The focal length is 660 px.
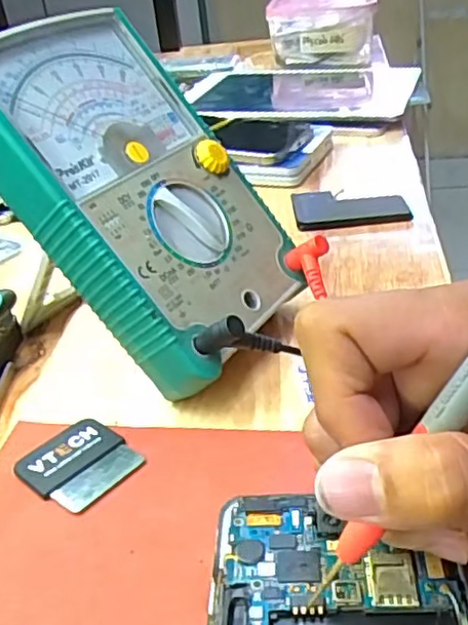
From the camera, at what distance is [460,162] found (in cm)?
239.4

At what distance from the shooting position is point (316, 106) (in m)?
0.873

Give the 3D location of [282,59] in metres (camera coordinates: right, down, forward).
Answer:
(0.061, -0.315, 0.846)

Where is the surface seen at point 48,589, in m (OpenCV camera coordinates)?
(-0.061, 0.092, 0.217)

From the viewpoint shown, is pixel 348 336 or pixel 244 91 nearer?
pixel 348 336

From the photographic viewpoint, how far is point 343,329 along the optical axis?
0.168 metres

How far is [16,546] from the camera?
234 millimetres

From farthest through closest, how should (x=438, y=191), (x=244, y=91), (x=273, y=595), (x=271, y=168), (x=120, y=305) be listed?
(x=438, y=191)
(x=244, y=91)
(x=271, y=168)
(x=120, y=305)
(x=273, y=595)

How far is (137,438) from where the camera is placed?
10.85 inches

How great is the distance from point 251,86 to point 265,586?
2.050 ft

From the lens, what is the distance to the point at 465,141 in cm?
238.1

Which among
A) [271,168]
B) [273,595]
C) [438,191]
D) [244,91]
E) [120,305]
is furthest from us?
[438,191]

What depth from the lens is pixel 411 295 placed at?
0.171m

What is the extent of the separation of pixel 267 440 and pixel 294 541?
0.057 metres

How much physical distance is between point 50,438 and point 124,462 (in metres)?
0.037

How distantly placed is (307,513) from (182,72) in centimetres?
70.8

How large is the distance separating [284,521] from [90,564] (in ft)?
0.222

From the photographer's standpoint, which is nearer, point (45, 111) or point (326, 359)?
point (326, 359)

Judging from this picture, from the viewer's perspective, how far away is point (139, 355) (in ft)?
0.947

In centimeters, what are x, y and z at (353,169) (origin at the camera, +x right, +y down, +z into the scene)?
(9.8, -11.6, 54.7)

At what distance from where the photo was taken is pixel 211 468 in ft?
0.842

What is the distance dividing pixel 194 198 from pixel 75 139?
0.059 metres

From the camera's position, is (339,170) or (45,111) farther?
(339,170)
